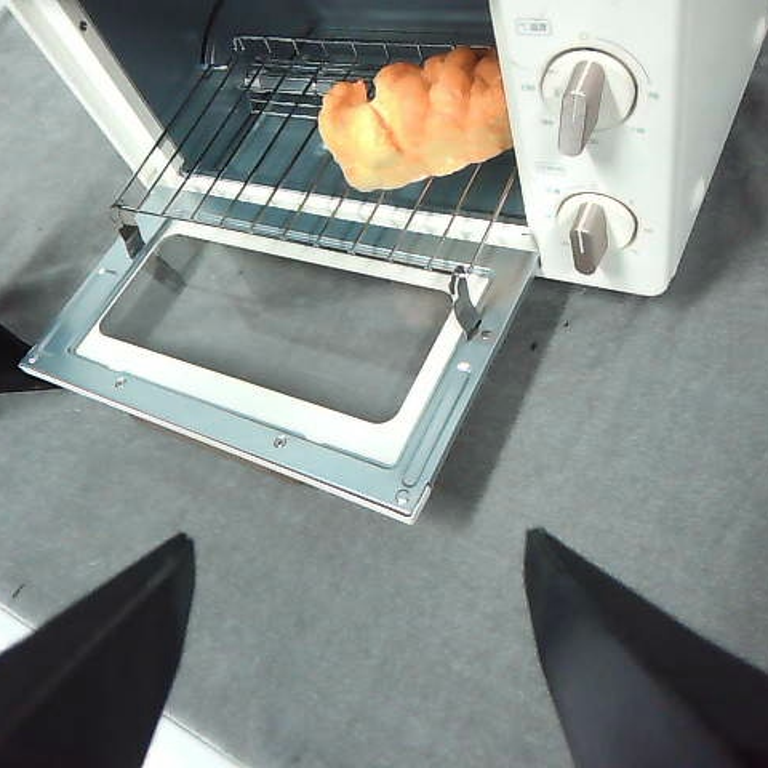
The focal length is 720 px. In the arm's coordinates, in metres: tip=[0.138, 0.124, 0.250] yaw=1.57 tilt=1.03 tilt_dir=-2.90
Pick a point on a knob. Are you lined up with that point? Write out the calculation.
Knob: at (589, 87)
Going straight down, the gripper lands at: (554, 759)
Error right in the image ~ 0.065 m
Error up in the image ~ 0.195 m
Image right, in the arm's axes = (cos(yaw), sin(yaw)) = (cos(1.57), sin(1.57)) = (0.001, 1.000)
Image up, in the arm's axes = (-sin(yaw), cos(yaw)) = (-1.000, 0.001)
Move = error right * image right + error up * image up = 0.065 * (0.001, 1.000) + 0.195 * (-1.000, 0.001) = (-0.195, 0.065) m
Goal = tip + move = (0.138, 0.124) + (-0.195, 0.065) = (-0.057, 0.189) m
Distance to move = sqrt((-0.195)**2 + 0.065**2) = 0.206 m
Lined up (within 0.02 m)? 0.206 >= 0.02, so no
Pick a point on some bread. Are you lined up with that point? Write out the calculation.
Bread: at (436, 119)
Going straight down, the gripper lands at: (554, 759)
Error right in the image ~ 0.000 m
Error up in the image ~ 0.264 m
Image right, in the arm's axes = (cos(yaw), sin(yaw)) = (cos(1.57), sin(1.57)) = (0.001, 1.000)
Image up, in the arm's axes = (-sin(yaw), cos(yaw)) = (-1.000, 0.001)
Move = error right * image right + error up * image up = 0.000 * (0.001, 1.000) + 0.264 * (-1.000, 0.001) = (-0.264, 0.000) m
Goal = tip + move = (0.138, 0.124) + (-0.264, 0.000) = (-0.126, 0.124) m
Distance to move = sqrt((-0.264)**2 + 0.000**2) = 0.264 m
Lined up (within 0.02 m)? 0.264 >= 0.02, so no
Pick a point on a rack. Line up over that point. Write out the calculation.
Rack: at (240, 160)
Going straight down, the gripper lands at: (554, 759)
Error right in the image ~ -0.153 m
Error up in the image ~ 0.376 m
Image right, in the arm's axes = (cos(yaw), sin(yaw)) = (cos(1.57), sin(1.57)) = (0.001, 1.000)
Image up, in the arm's axes = (-sin(yaw), cos(yaw)) = (-1.000, 0.001)
Move = error right * image right + error up * image up = -0.153 * (0.001, 1.000) + 0.376 * (-1.000, 0.001) = (-0.376, -0.153) m
Goal = tip + move = (0.138, 0.124) + (-0.376, -0.153) = (-0.238, -0.029) m
Distance to move = sqrt((-0.376)**2 + (-0.153)**2) = 0.406 m
Already lined up (within 0.02 m)? 0.406 >= 0.02, so no
